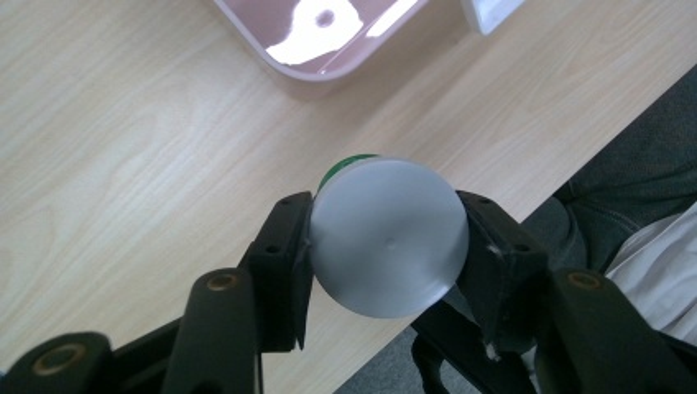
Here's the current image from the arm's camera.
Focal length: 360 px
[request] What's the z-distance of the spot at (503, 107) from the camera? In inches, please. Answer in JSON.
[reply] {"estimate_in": 11.0}
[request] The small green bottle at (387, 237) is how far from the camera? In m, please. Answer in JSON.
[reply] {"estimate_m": 0.089}
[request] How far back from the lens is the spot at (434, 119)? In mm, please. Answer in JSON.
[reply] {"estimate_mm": 273}
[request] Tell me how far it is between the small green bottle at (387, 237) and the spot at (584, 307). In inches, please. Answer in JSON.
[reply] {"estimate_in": 1.7}
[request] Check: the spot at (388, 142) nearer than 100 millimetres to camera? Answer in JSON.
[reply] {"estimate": false}
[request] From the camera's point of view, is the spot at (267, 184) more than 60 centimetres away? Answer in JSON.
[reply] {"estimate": false}
